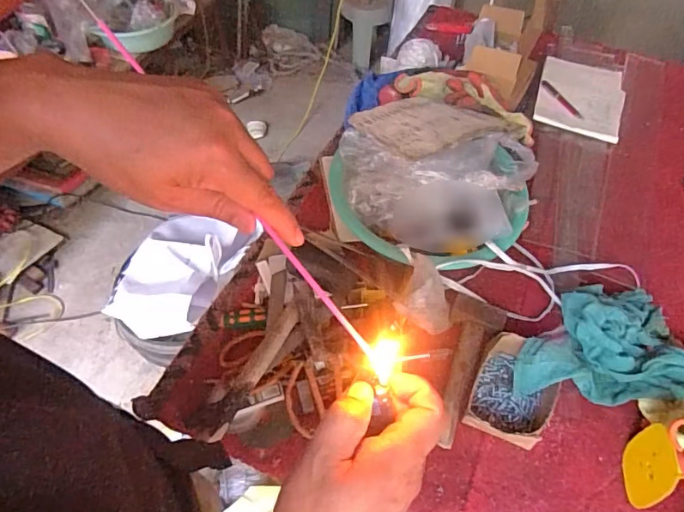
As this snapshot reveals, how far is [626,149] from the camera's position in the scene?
3.248ft

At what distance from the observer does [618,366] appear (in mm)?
662

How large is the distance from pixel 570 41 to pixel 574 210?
59.1 cm

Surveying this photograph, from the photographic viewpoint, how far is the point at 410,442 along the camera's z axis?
320 mm

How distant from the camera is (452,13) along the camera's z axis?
52.49 inches

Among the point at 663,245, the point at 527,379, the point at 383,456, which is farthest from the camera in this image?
the point at 663,245

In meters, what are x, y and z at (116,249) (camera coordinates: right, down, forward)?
(-0.870, -0.028, 1.914)

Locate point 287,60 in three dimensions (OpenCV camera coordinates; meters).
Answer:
(-0.289, -1.038, 2.557)

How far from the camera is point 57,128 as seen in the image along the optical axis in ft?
0.99

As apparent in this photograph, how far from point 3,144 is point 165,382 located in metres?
0.46

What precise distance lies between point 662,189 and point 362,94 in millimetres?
634

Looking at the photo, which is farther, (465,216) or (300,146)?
(300,146)

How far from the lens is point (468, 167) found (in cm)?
75.5

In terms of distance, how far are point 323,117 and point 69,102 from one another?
206.4cm

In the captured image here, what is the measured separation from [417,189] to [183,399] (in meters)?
0.45

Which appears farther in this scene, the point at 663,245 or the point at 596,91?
the point at 596,91

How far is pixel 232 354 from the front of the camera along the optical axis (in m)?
0.70

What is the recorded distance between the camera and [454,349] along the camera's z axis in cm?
71.0

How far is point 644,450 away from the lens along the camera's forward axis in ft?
1.95

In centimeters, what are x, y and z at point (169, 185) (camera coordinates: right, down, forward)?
(-11.3, -4.6, 32.2)

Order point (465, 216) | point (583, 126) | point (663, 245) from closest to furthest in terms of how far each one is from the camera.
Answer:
1. point (465, 216)
2. point (663, 245)
3. point (583, 126)

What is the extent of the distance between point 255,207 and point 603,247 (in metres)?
0.73

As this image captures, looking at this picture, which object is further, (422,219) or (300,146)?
(300,146)
